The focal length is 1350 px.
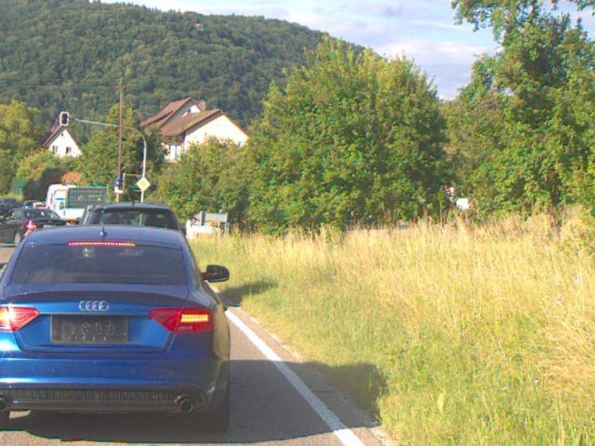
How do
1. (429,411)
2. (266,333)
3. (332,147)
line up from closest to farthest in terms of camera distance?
(429,411) < (266,333) < (332,147)

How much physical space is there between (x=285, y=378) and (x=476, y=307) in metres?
4.74

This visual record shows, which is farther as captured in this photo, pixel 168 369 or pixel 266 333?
pixel 266 333

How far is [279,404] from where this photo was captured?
10953mm

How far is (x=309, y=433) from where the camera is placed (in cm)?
949

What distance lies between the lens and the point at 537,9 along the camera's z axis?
3748 cm

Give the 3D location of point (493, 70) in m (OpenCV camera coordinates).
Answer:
(5.22, -3.92, 36.75)

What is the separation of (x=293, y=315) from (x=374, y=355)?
15.1 feet

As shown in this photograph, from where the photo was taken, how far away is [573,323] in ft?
37.6

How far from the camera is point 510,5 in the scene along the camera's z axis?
1473 inches

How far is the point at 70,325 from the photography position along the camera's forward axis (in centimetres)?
863

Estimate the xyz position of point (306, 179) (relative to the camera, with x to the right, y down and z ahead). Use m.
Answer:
(0.26, -1.27, 41.70)

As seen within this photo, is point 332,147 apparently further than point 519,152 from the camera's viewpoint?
Yes

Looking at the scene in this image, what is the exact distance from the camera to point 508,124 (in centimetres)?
3688

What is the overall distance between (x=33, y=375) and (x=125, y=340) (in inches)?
24.2

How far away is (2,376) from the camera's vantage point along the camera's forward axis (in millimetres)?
8388

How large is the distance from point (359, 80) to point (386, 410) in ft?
106

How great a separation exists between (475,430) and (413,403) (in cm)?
127

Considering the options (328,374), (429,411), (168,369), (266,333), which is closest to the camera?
(168,369)

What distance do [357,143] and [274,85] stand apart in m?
3.30

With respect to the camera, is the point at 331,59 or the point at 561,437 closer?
the point at 561,437

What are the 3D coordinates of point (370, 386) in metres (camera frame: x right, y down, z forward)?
(0.59, 1.27, 11.07)

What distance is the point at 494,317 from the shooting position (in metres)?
14.5
